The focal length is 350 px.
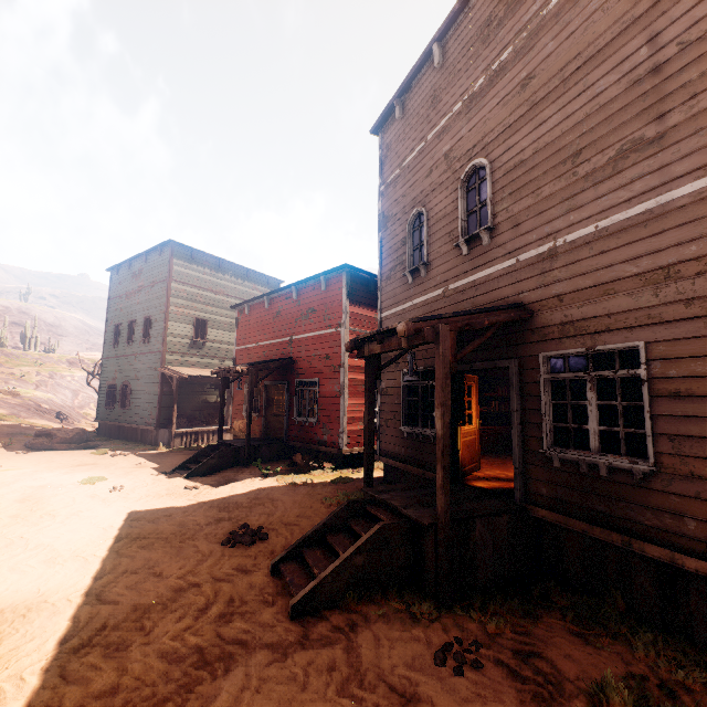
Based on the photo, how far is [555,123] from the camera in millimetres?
5566

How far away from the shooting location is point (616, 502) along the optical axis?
444 centimetres

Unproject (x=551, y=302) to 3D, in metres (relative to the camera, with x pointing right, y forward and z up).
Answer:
(3.05, 5.44, 0.79)

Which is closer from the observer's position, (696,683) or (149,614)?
(696,683)

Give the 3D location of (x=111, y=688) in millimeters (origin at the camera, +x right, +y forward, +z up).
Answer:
(-2207, 3217, -3051)

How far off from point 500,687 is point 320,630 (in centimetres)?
191

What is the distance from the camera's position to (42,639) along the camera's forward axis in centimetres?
382

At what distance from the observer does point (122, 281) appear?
23.0 m

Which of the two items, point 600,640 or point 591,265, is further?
point 591,265

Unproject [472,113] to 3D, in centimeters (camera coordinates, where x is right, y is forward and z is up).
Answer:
(247, 735, 500)

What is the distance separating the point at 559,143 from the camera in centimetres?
548

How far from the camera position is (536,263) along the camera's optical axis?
5.73m

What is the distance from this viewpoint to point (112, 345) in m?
22.8

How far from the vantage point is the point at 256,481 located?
9969 mm

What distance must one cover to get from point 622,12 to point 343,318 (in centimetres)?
893

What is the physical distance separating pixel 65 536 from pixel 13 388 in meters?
36.9

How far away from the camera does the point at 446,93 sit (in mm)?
8180

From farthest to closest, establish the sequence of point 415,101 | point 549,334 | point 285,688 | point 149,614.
point 415,101 > point 549,334 > point 149,614 > point 285,688

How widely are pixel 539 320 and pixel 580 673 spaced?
4.28 meters

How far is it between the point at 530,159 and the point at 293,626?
25.0 ft

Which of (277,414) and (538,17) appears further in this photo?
(277,414)

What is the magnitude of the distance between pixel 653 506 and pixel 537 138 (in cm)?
562

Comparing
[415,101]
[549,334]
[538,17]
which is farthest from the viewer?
[415,101]
